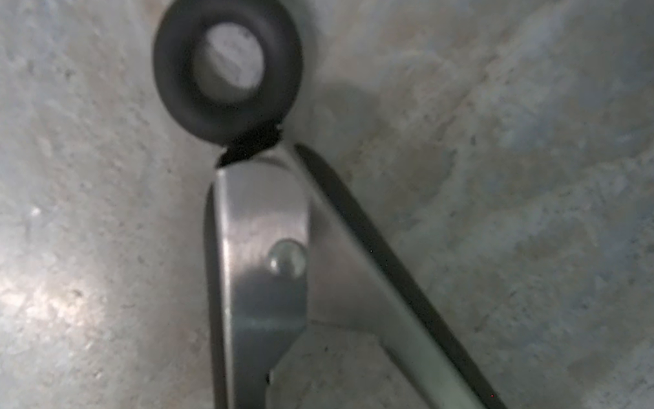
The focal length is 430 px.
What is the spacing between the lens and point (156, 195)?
0.251 feet

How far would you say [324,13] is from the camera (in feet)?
0.249

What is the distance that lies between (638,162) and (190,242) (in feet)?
0.293

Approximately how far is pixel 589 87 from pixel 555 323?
0.047 meters

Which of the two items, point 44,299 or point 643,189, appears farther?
point 643,189

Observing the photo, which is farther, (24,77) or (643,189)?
(643,189)

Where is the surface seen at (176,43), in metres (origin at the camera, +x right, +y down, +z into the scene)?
(-0.024, -0.024, 0.066)

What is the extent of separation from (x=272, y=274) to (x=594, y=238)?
0.071 m

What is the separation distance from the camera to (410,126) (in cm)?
8.5

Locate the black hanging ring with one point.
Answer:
(177, 50)

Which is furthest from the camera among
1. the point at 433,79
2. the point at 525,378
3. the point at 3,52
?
the point at 525,378

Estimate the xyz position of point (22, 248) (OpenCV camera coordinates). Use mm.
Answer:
(-57, 8, 72)

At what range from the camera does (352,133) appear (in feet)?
0.272

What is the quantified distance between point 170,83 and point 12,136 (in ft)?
0.098

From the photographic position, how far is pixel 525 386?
0.111 metres

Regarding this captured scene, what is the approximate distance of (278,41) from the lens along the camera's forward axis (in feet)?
0.227

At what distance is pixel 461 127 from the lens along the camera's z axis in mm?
88

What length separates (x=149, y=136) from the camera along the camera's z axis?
0.240 feet
